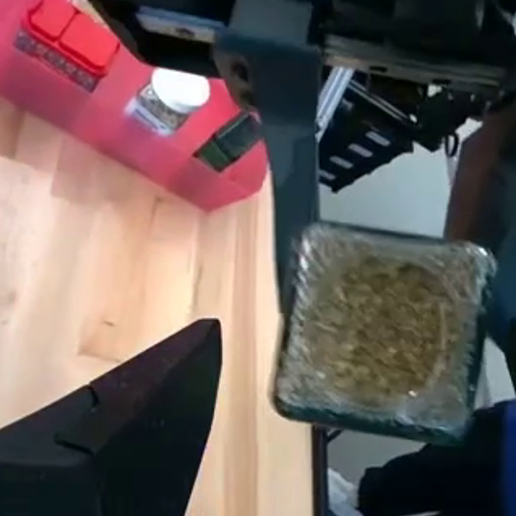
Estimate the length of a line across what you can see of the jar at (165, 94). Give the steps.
Physical size ≈ 3.9 cm
Endpoints: (149, 81), (190, 115)
Apparent size = √((190 - 149)² + (115 - 81)²) = 53 px
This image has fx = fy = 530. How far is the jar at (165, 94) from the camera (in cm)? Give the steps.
Distance from the camera = focal length · physical size / apparent size = 530 · 3.9 / 53 = 39.0 cm
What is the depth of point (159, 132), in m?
0.431
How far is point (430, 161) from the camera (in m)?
2.699
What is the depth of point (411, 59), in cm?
15.8
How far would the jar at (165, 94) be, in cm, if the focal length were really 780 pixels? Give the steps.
Distance from the camera = focal length · physical size / apparent size = 780 · 3.9 / 53 = 57.4 cm
